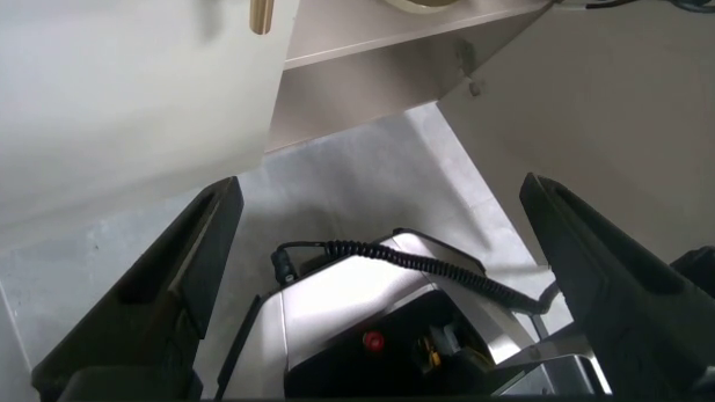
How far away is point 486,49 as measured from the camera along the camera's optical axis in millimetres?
610

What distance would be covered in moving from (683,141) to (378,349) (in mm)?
454

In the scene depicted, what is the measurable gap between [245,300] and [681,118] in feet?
2.29

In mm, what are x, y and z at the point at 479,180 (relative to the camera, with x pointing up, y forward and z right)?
(48, 886, 284)

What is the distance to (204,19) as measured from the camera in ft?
0.76

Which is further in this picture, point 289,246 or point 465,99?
point 465,99

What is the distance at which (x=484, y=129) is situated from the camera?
0.69m

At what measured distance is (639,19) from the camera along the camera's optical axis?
415mm

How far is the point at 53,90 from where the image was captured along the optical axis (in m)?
0.23

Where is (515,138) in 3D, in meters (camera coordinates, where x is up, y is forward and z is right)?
(0.106, 0.642, 0.267)

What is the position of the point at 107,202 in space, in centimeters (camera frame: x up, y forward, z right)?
(-0.2, 50.1, -33.4)

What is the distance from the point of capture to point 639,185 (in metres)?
0.52

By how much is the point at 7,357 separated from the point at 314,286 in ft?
1.54

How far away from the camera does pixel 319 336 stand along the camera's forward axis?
19.55 inches

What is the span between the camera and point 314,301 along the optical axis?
498 millimetres

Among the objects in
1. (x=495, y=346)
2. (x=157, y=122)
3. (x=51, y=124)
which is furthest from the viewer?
(x=495, y=346)

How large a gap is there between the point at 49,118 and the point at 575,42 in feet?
1.84

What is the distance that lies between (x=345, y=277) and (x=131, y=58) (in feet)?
1.18

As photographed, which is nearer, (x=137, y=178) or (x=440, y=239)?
(x=137, y=178)

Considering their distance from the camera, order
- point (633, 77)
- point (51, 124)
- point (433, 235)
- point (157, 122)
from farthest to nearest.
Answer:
point (433, 235)
point (633, 77)
point (157, 122)
point (51, 124)

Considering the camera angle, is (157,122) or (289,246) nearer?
(157,122)

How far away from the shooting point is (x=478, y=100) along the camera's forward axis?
66.3 cm

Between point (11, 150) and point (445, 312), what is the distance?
20.45 inches
